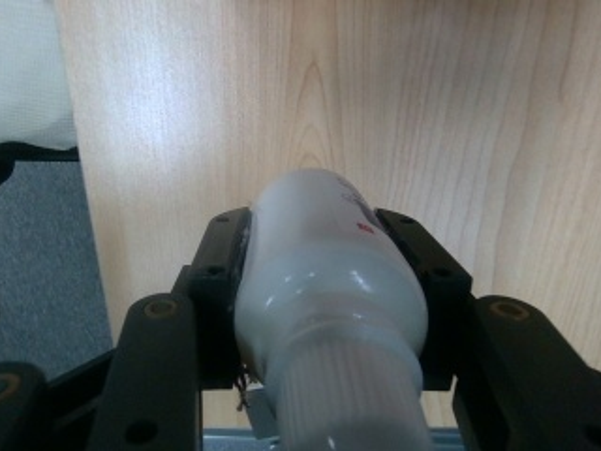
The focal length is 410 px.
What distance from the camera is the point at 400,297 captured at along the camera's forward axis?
7.1 centimetres

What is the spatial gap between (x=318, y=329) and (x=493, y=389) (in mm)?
28

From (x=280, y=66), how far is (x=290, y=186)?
133 millimetres

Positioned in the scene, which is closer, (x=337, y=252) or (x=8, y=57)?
(x=337, y=252)

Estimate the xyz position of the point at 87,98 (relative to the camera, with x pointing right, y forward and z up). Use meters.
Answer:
(-0.112, 0.206, 0.067)

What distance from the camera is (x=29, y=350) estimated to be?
97.5 cm

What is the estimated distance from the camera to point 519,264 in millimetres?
257

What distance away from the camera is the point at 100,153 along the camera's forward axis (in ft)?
0.711

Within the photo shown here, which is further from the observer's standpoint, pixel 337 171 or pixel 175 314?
pixel 337 171

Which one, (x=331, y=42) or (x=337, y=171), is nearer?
(x=331, y=42)

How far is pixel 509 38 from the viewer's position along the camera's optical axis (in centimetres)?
20.9

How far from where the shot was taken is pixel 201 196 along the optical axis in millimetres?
229

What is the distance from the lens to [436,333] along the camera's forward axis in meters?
0.080

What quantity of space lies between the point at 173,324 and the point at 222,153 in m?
0.165

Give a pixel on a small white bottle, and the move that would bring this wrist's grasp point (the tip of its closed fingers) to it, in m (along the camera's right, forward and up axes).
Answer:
[325,282], offset (0.004, -0.044, -0.003)

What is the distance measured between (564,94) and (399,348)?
217 millimetres

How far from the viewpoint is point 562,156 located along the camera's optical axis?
0.233m

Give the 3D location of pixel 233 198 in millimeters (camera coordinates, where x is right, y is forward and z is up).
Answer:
(-38, 231, 16)
